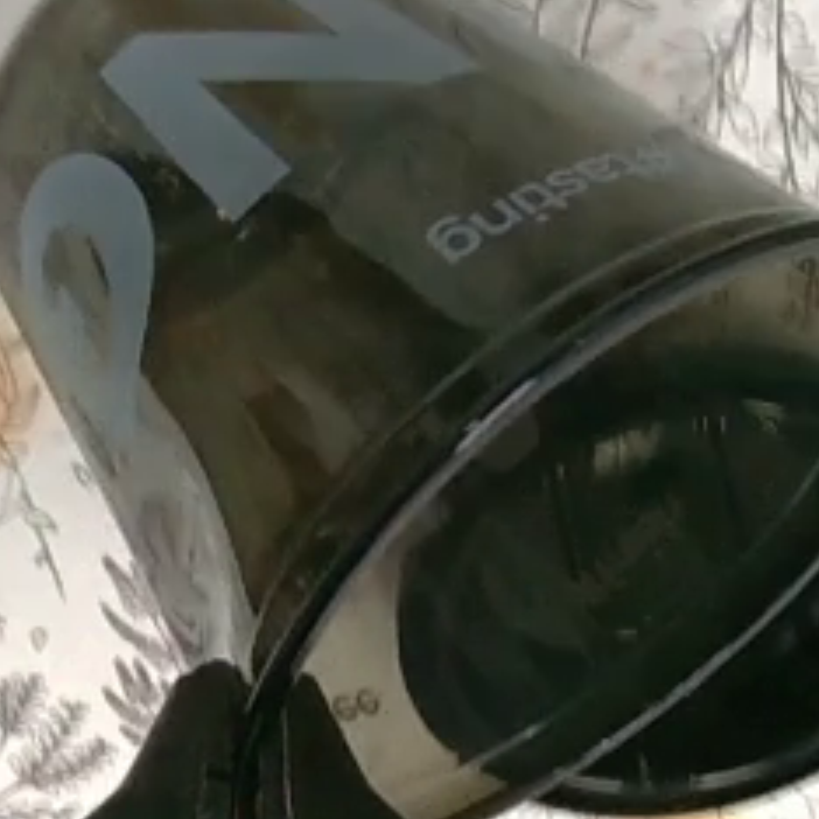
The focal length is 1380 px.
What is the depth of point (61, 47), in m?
0.161
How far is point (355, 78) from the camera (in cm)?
13.1
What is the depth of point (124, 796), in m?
0.108
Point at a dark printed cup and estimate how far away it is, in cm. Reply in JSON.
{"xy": [488, 407], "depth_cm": 10.5}
